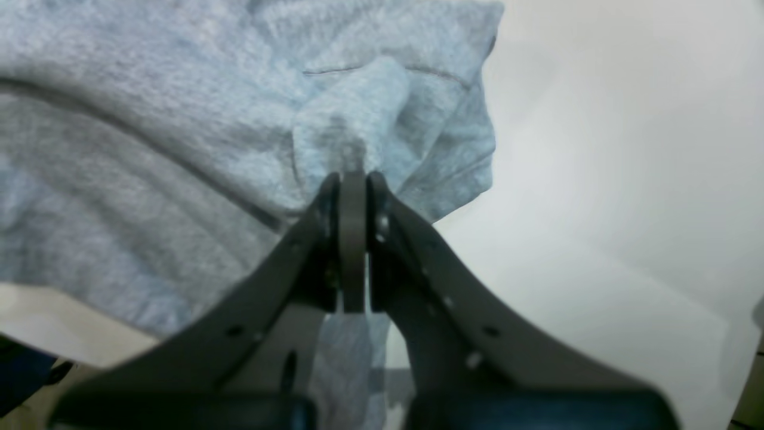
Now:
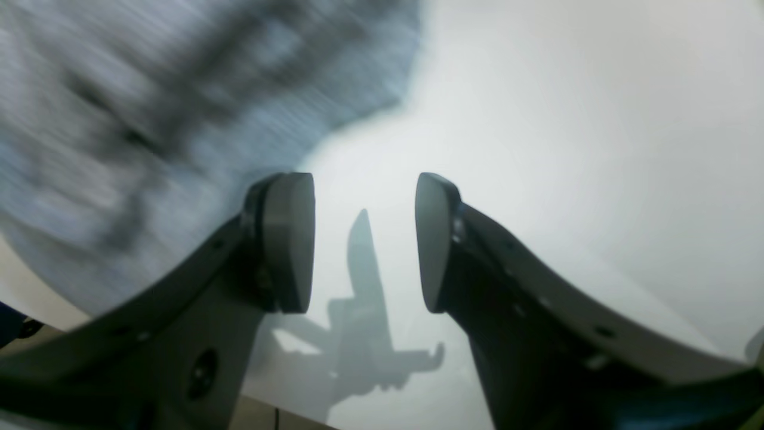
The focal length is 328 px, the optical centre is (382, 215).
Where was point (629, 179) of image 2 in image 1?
[605, 165]
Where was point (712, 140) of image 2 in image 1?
[679, 119]
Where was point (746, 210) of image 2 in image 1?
[723, 180]
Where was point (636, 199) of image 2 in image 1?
[615, 183]
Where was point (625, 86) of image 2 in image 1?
[588, 81]
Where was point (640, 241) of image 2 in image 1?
[625, 222]
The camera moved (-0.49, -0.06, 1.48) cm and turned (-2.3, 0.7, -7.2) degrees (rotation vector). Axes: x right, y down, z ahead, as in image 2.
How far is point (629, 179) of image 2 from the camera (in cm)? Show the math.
In image 1: (605, 165)
Lens distortion: small
With the camera's turn undone = (605, 165) rotated by (2.3, -0.7, 7.2) degrees = (606, 180)
Parallax in x = 606 - 629 = -23 px
Pixels from centre = 606 - 382 = 224 px
Depth = (focal length * move right - pixels from centre * move ahead) / parallax = (328 * (-0.49) - 224 * 1.48) / (-23) = (-160.72 - 331.52) / (-23) = -492.24 / (-23) = 21.4 cm
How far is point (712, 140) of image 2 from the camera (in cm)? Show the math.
In image 1: (679, 119)
Lens distortion: small
With the camera's turn undone = (679, 119) rotated by (2.3, -0.7, 7.2) degrees = (685, 144)
Parallax in x = 685 - 712 = -27 px
Pixels from centre = 685 - 382 = 303 px
Depth = (focal length * move right - pixels from centre * move ahead) / parallax = (328 * (-0.49) - 303 * 1.48) / (-27) = (-160.72 - 448.44) / (-27) = -609.16 / (-27) = 22.6 cm
